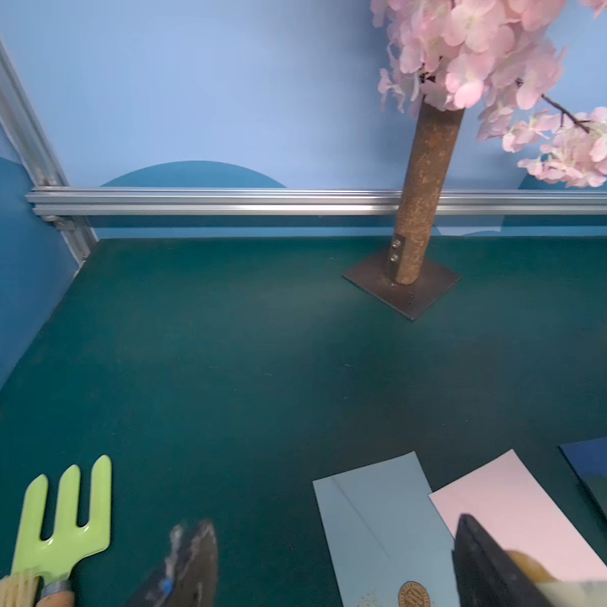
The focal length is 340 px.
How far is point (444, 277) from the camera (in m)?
0.532
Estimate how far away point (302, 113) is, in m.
0.484
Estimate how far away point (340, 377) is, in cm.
40.5
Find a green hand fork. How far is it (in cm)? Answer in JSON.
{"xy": [50, 557], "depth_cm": 27.6}
